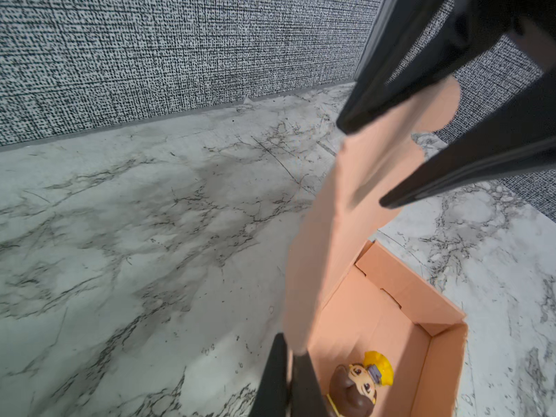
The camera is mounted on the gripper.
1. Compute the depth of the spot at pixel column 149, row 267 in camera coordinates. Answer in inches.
Roughly 8.2 inches
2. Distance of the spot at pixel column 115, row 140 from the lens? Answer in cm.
Roughly 29.0 centimeters
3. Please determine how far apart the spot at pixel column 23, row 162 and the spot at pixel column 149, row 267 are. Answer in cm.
Roughly 17.7 centimeters
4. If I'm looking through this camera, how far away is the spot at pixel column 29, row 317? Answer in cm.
Roughly 17.1 centimeters
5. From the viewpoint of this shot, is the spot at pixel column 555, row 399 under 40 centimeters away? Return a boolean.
True
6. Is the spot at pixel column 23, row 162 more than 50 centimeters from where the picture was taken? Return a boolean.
False
